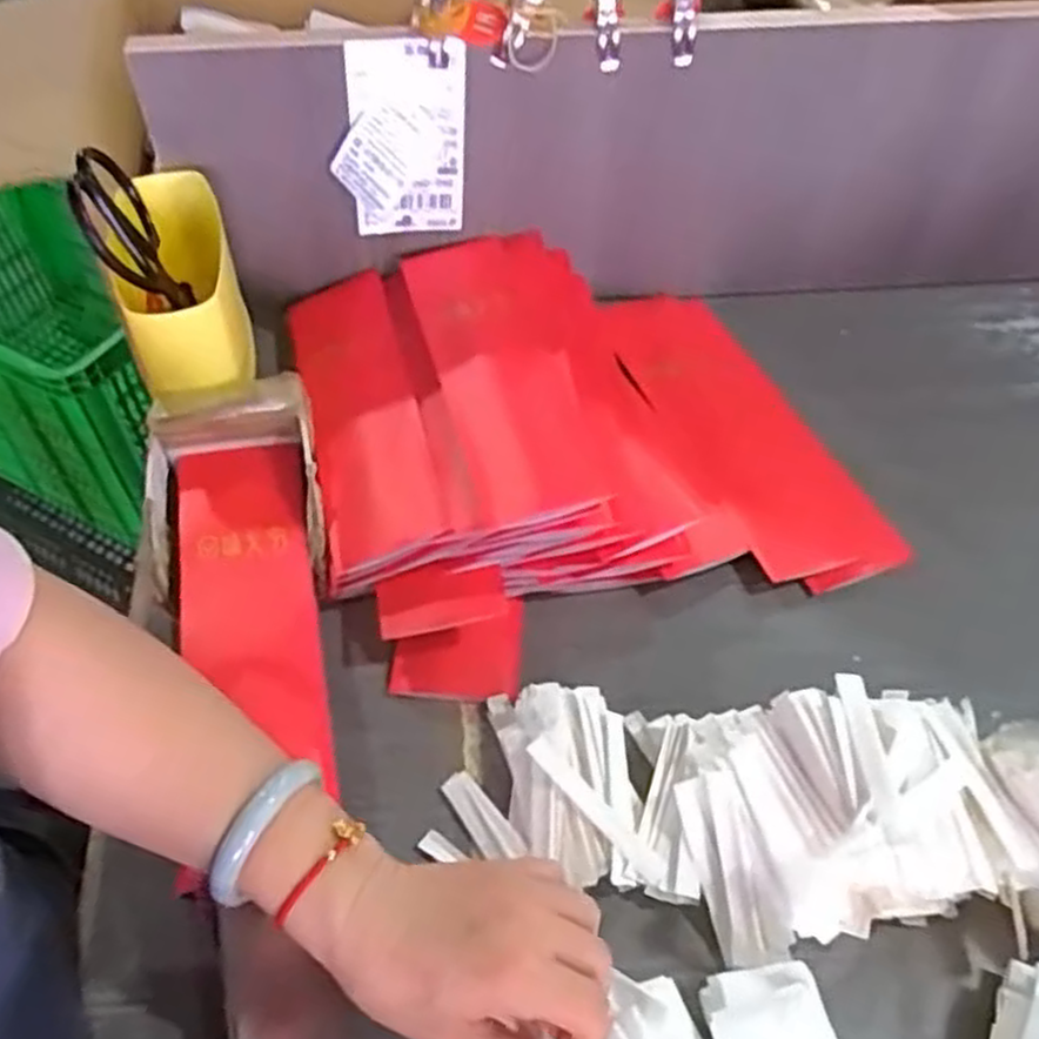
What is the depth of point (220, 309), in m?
0.559
